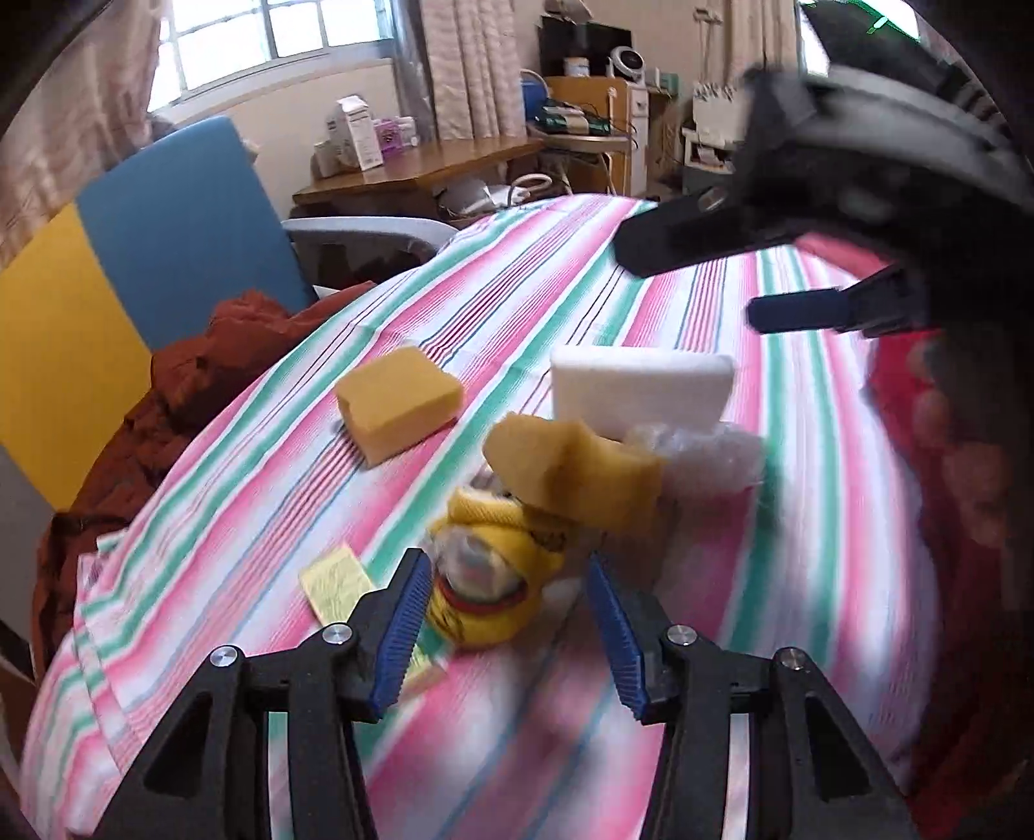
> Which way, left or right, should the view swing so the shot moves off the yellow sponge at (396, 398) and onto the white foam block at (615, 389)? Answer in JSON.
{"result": "right"}
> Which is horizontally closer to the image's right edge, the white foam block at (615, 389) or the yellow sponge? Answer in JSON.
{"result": "the white foam block"}
